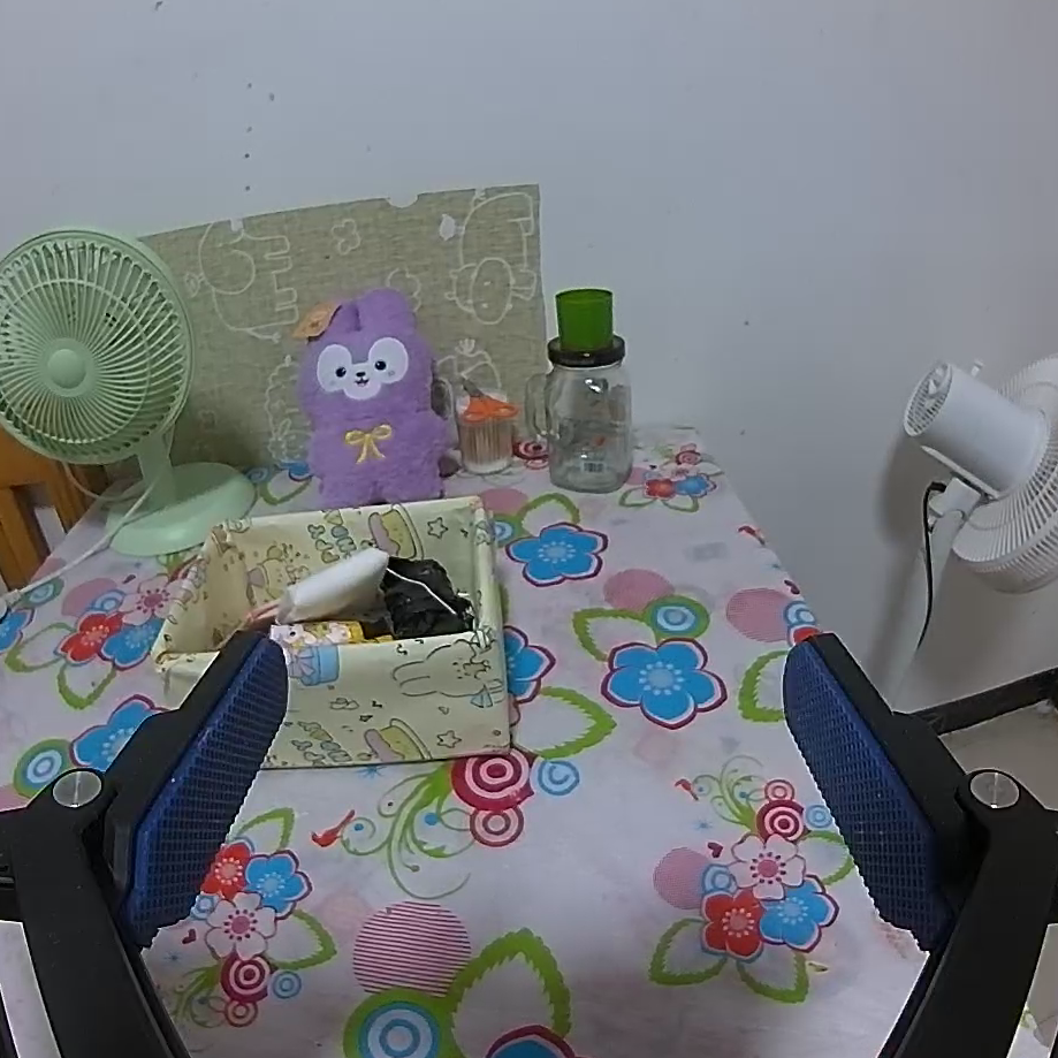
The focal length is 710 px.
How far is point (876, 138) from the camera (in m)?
0.691
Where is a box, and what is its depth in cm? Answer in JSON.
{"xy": [388, 698], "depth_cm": 36.4}
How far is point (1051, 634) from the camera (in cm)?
107.4
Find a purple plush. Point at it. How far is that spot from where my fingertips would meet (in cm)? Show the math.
Where the fingertips would meet: at (539, 645), depth ≈ 12.9 cm
Purple plush: at (375, 433), depth ≈ 65.7 cm
Forward = object depth - fingertip depth = 65.7 - 12.9 = 52.8 cm
Right of the fingertips ≈ -15.0 cm
Down from the fingertips ≈ -5.2 cm
Total distance = √(forward² + right² + down²) = √(52.8² + (-15.0)² + (-5.2)²) = 55.1 cm
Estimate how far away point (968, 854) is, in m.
0.060
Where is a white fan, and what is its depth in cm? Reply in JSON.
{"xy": [1041, 454], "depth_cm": 63.7}
